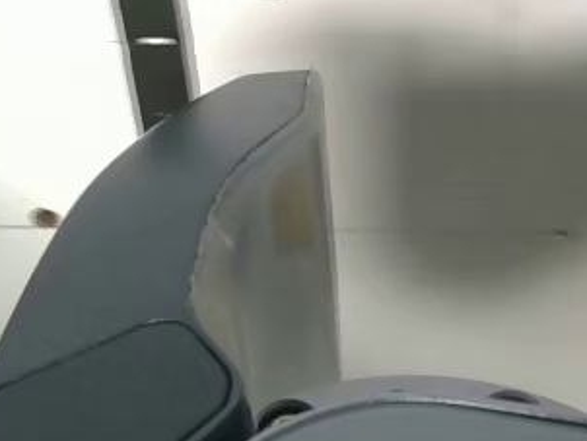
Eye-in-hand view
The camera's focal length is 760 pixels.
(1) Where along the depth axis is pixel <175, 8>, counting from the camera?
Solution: 21.3 cm.
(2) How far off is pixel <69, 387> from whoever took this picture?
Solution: 7.2 cm.
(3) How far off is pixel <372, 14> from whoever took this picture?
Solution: 20.9 cm.
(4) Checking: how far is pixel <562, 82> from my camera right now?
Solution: 21.5 cm.
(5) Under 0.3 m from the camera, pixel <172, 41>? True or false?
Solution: True.
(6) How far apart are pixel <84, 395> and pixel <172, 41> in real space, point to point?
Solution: 16.4 cm.
